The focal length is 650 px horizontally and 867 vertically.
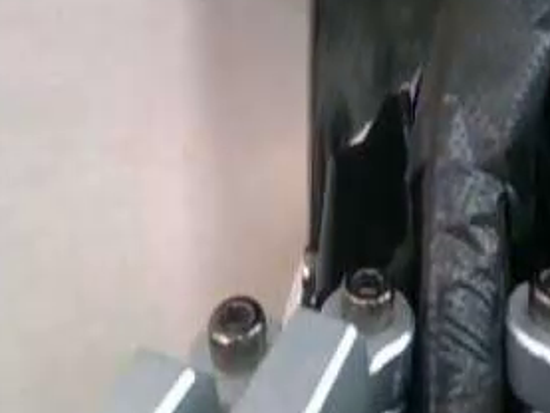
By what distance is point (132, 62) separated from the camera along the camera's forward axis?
282 millimetres

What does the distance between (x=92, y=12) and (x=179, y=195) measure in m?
0.084

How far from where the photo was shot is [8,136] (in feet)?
0.903

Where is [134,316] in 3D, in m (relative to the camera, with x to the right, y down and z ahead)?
(-0.071, 0.042, 0.347)

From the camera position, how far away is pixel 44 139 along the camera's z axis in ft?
0.927

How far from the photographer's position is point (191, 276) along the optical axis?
1.151ft

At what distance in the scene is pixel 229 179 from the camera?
13.04 inches

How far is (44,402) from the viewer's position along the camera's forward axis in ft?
1.143

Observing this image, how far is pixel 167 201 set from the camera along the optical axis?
0.323 metres

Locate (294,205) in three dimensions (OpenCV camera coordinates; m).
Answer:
(0.011, -0.001, 0.357)

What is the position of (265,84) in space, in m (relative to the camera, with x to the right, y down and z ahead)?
(-0.004, -0.045, 0.314)

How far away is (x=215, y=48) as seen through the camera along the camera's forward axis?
295mm

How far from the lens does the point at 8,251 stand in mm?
299
